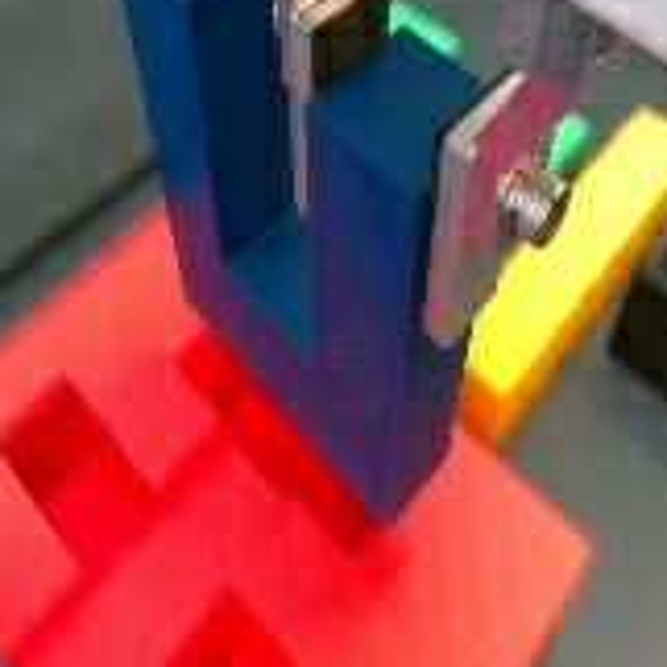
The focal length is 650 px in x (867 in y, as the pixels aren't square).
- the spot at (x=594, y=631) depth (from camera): 11 inches
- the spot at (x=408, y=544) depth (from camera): 9 inches
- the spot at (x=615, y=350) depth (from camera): 14 inches
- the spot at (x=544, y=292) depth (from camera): 13 inches
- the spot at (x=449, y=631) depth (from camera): 9 inches
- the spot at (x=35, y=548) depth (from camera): 9 inches
